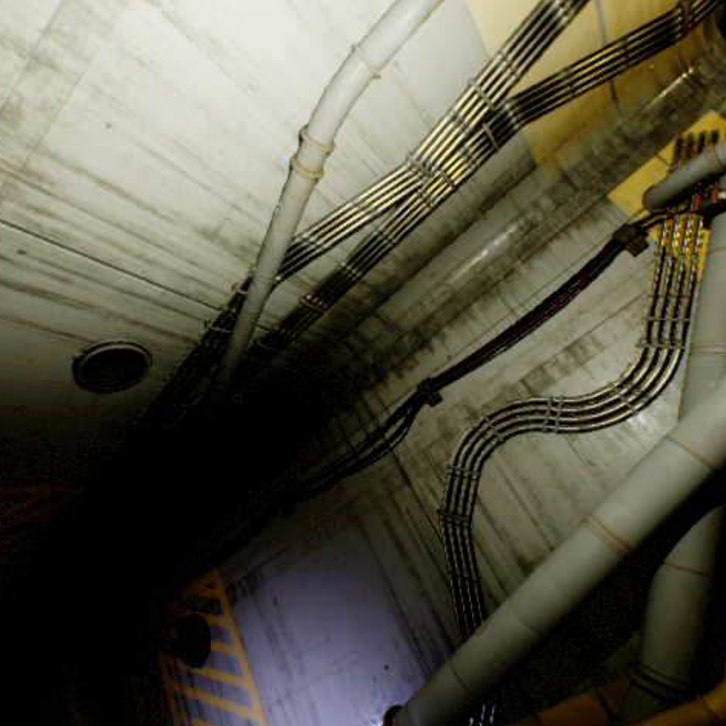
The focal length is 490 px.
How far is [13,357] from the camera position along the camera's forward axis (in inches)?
194

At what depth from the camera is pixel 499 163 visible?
6.03 m

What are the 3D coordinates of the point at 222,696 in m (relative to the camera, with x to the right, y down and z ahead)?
(-2.29, 5.42, 7.59)

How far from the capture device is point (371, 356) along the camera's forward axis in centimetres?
754

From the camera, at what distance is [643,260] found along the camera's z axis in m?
5.88

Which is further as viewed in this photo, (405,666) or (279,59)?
(405,666)

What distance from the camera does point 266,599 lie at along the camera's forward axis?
298 inches

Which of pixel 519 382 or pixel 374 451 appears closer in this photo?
pixel 519 382

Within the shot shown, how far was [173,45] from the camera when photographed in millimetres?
3569

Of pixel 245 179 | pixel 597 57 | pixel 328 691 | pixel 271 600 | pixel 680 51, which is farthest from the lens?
pixel 271 600

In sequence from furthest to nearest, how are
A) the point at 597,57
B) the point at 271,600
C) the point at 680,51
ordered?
the point at 271,600
the point at 680,51
the point at 597,57

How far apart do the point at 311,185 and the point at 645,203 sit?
12.4 ft

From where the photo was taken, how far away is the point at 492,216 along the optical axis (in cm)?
671

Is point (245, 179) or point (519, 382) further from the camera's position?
point (519, 382)

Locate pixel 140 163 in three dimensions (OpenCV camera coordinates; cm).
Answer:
(-183, -162, 408)

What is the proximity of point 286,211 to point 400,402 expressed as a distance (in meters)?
3.33

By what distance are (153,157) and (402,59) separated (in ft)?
7.54

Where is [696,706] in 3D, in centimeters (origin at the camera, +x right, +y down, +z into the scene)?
(267, 277, 389)

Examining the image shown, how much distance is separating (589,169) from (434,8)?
3384 millimetres

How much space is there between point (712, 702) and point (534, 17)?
5906 millimetres

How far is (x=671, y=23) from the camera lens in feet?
17.9

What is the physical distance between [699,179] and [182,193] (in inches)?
198

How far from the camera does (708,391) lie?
440 centimetres
